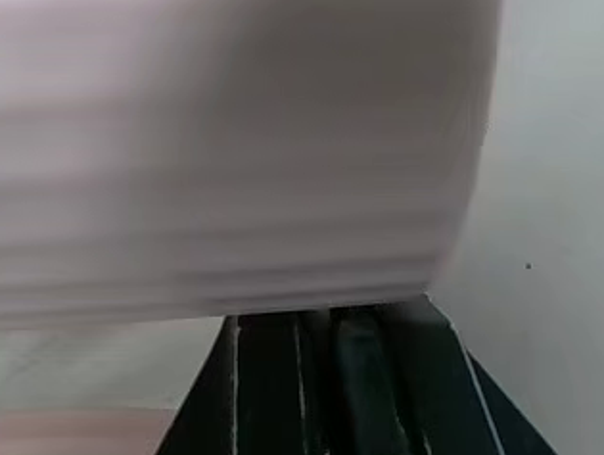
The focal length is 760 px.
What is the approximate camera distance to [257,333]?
0.238ft

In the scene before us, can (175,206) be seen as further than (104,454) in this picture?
No

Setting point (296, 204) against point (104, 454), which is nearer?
point (296, 204)

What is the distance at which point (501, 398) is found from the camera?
6.9 centimetres

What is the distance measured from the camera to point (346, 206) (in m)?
0.06

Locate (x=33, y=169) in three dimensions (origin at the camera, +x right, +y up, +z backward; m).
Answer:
(-0.020, 0.004, -0.056)

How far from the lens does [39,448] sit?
96 mm

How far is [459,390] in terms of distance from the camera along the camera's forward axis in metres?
0.07

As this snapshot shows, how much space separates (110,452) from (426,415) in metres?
0.05

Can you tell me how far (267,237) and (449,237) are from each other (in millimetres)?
16

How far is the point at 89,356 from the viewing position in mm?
159

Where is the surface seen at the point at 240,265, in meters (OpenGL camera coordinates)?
(-0.005, -0.003, -0.064)

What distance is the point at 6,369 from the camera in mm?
158

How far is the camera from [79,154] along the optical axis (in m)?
0.06

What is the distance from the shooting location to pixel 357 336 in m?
0.07

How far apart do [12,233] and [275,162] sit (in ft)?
0.07

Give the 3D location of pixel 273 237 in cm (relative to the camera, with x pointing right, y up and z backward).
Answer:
(-0.2, -0.1, -6.2)

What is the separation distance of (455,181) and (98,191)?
28mm

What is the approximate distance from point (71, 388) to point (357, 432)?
0.350ft
